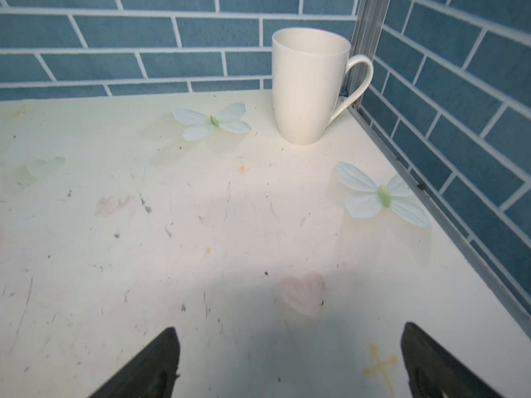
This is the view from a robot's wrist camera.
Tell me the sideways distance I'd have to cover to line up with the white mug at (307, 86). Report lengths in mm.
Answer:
Right: 23 mm
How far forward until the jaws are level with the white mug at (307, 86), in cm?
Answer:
Around 21.2 cm
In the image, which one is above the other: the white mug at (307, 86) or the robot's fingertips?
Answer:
The white mug at (307, 86)
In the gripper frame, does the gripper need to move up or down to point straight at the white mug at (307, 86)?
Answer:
Up
